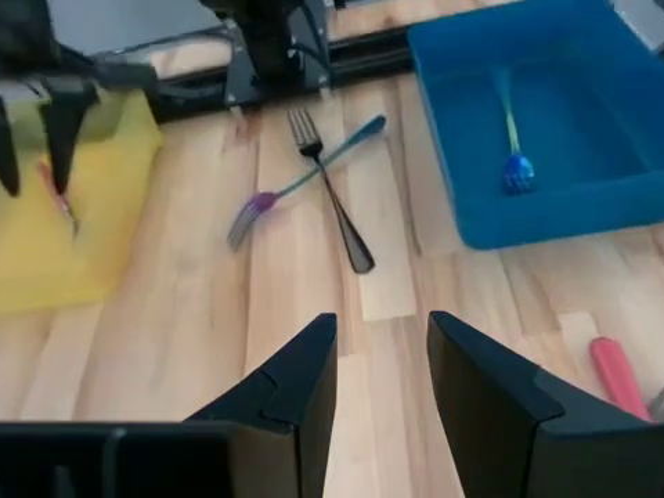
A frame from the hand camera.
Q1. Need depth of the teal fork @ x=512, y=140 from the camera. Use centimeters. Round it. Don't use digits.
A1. forty-one centimetres

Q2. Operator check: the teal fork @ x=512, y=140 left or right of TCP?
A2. right

